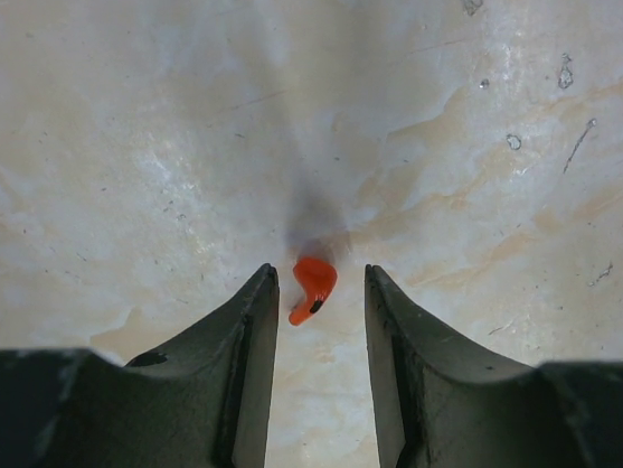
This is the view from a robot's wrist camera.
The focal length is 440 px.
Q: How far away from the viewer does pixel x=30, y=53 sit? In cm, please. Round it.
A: about 14 centimetres
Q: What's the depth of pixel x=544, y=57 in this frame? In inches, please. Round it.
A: about 5 inches
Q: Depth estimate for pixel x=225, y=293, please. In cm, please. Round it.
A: about 18 centimetres
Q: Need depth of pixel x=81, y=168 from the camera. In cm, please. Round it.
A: about 15 centimetres
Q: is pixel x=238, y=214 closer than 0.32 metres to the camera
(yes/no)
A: yes
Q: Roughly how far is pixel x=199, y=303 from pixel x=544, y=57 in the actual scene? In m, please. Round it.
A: about 0.15 metres
